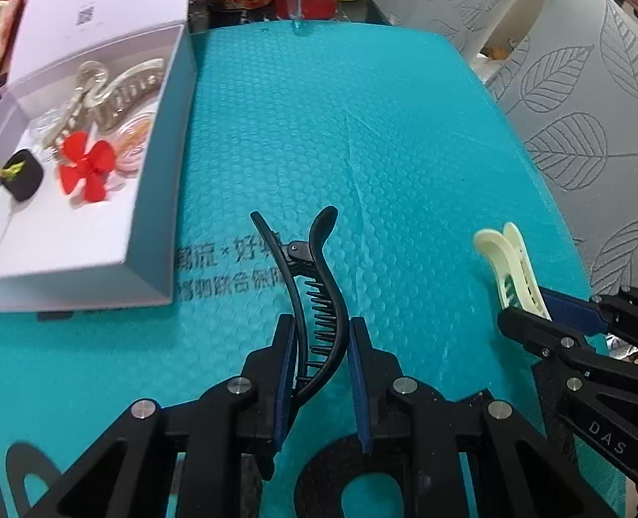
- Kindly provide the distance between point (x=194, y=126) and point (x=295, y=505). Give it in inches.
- I'd say 10.4 inches.
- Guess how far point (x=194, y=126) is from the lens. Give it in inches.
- That's 8.5 inches.
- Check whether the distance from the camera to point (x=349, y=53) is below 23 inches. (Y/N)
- Y
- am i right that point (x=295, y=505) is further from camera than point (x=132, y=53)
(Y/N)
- N
